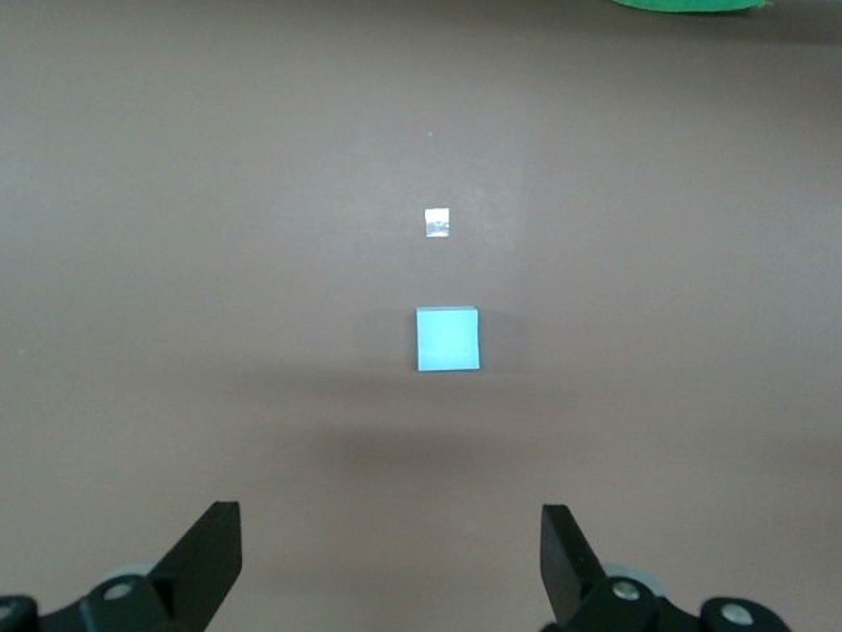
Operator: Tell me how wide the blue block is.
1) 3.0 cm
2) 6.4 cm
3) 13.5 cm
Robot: 2) 6.4 cm
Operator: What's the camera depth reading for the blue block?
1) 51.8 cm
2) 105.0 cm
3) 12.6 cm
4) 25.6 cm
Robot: 1) 51.8 cm
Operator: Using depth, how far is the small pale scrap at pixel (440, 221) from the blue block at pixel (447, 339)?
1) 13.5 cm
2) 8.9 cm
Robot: 1) 13.5 cm
